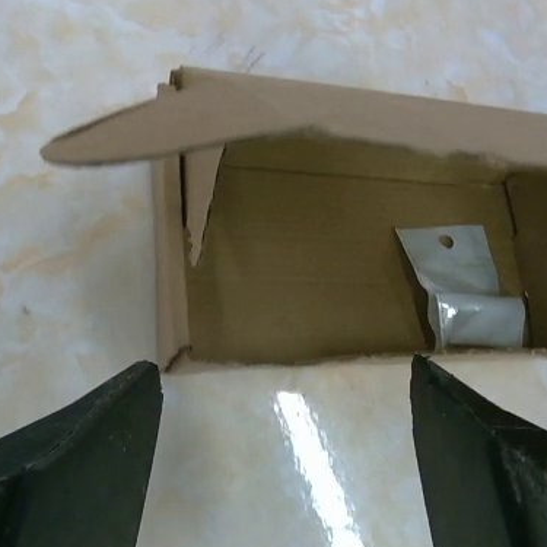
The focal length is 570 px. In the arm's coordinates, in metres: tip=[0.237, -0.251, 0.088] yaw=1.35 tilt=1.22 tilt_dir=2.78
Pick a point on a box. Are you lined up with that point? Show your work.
Box: pixel (289, 183)
Going straight down, the gripper lands at: (218, 411)
Error right in the picture: about 0.029 m
Error up in the picture: about 0.101 m
Picture right, in the arm's axes = (cos(yaw), sin(yaw)) = (cos(1.35), sin(1.35)) = (0.219, 0.976)
Picture up, in the arm's axes = (-sin(yaw), cos(yaw)) = (-0.976, 0.219)
Move = error right * picture right + error up * picture up = 0.029 * (0.219, 0.976) + 0.101 * (-0.976, 0.219) = (-0.092, 0.050) m
Target = tip + move = (0.237, -0.251) + (-0.092, 0.050) = (0.145, -0.201) m
Length of the move = sqrt((-0.092)^2 + 0.050^2) = 0.105 m
Lined up (within 0.02 m)? 0.105 >= 0.02, so no
